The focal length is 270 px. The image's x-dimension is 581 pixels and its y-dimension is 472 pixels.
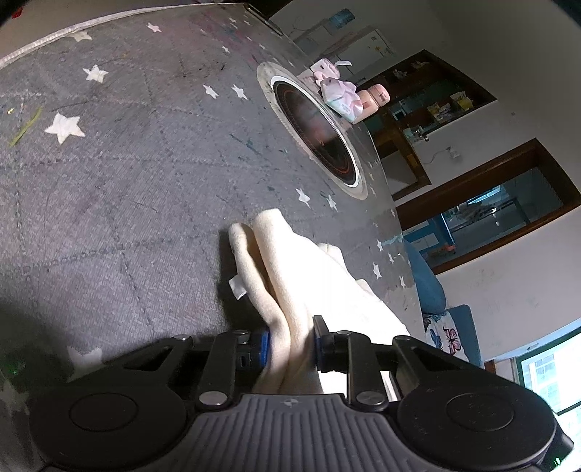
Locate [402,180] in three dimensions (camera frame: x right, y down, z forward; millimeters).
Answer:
(1178, -794, 2639)

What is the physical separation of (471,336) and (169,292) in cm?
187.5

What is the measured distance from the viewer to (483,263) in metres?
1.702

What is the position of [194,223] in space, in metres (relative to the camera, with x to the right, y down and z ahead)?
(-0.061, -0.020, 0.160)

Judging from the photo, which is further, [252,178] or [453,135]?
[453,135]

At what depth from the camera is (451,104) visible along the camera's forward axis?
266.9cm

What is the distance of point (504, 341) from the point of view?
1373 mm

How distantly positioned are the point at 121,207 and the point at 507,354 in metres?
2.219

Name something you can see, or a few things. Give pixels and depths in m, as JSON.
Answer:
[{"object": "grey star-printed table cover", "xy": [127, 174], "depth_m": 0.131}]

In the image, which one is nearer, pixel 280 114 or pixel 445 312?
pixel 280 114

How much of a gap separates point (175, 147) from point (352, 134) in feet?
2.044

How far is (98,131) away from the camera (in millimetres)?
120

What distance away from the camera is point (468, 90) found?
2.505 meters

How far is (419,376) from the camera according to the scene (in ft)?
0.214

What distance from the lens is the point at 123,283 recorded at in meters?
0.110

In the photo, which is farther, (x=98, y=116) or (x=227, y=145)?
(x=227, y=145)

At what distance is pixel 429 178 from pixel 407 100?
2057 millimetres

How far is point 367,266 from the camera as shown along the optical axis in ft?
1.178
